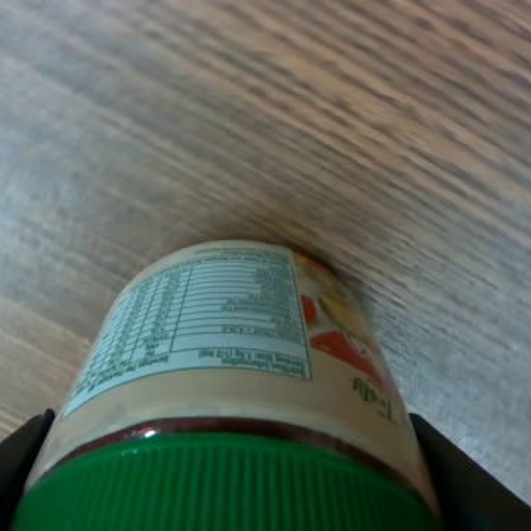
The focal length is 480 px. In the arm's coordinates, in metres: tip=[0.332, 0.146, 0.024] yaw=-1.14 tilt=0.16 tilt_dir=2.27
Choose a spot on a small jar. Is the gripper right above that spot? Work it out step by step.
Small jar: at (232, 428)
Going straight down, the gripper lands at: (247, 331)
Error right in the image: about 0.004 m
Error up in the image: about 0.027 m (measured in the arm's xy plane; from this camera angle, the point appears below the landing spot)
Image right, in the arm's axes = (cos(yaw), sin(yaw)) = (cos(-1.14), sin(-1.14)) = (0.418, -0.909)
Image up, in the arm's axes = (-sin(yaw), cos(yaw)) = (0.909, 0.418)
Move = error right * image right + error up * image up = 0.004 * (0.418, -0.909) + 0.027 * (0.909, 0.418) = (0.026, 0.008) m
New position = tip + move = (0.332, 0.146) + (0.026, 0.008) = (0.358, 0.154) m
Length of the move = sqrt(0.026^2 + 0.008^2) = 0.027 m
Lined up (within 0.02 m)? 0.027 >= 0.02, so no
